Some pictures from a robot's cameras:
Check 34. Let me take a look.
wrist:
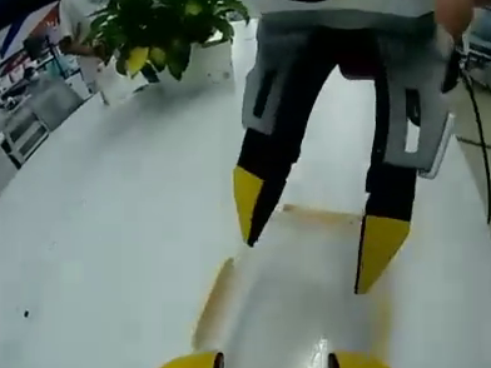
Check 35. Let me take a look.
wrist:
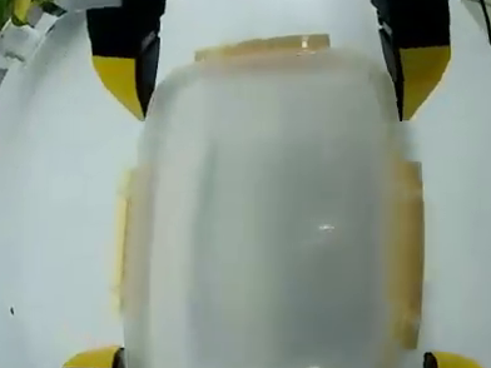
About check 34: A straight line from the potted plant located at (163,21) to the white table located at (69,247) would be 44.9 centimeters long.
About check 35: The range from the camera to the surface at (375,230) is 13.8 centimeters.
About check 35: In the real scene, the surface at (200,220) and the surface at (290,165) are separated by 6.8 centimeters, point to point.
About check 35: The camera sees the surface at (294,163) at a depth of 16.4 centimeters.
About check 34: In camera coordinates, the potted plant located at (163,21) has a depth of 45.7 centimeters.
